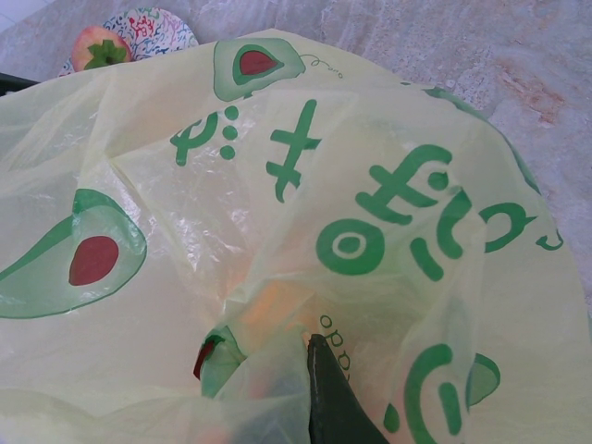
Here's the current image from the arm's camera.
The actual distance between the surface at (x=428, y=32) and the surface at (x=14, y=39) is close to fifty-nine centimetres.
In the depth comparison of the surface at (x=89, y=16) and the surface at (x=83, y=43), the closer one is the surface at (x=83, y=43).
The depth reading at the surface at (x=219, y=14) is thirty-six centimetres.
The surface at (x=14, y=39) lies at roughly fifty-two centimetres from the camera.
